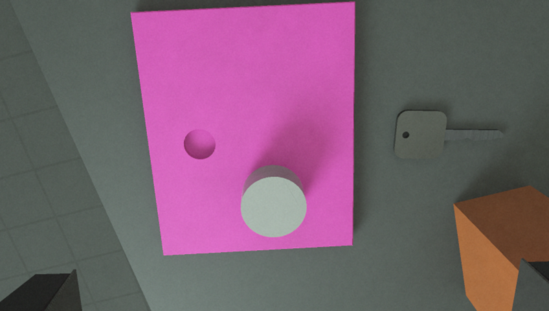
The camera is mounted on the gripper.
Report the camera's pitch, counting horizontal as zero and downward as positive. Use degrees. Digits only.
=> 72
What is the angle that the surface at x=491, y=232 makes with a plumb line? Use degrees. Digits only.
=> 0
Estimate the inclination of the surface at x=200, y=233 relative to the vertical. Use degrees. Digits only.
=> 90
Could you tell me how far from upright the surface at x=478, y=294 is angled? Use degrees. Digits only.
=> 0
